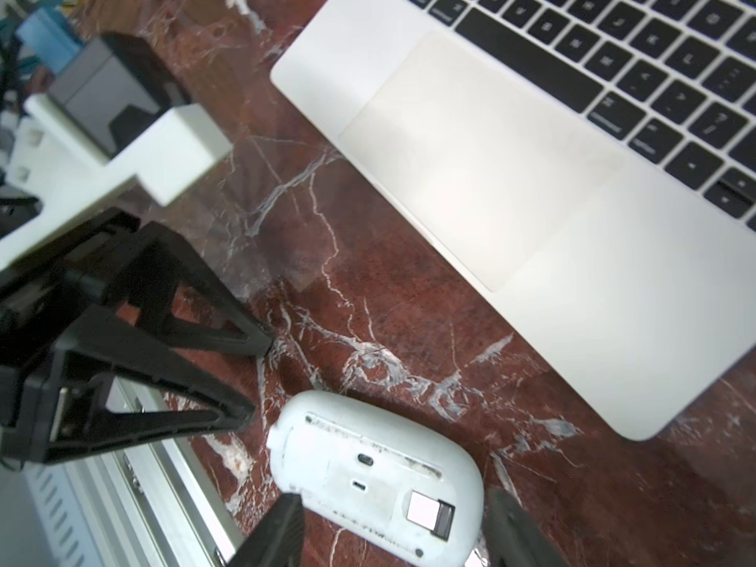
Along the direction of approach, how far does the white mouse lie ahead of the tips? In millimeters, please. Use a full sentence. Moving straight along its axis, the tool tip reaches the level of the white mouse after 52 mm.
How much should the hand move in the plane at right angles to the fingers to point right at the laptop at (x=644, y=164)? In millimeters, please. Use a full sentence. Along its own axes, the gripper should go toward the laptop by 114 mm right and 71 mm up.
if the hand moves 50 mm straight ahead, does it still fall short of the laptop
Yes or no? yes
Sideways distance, fingertips to the white mouse? In millimeters, please. Use a full sentence. The side-to-side move that centers the gripper on the white mouse is 8 mm left.
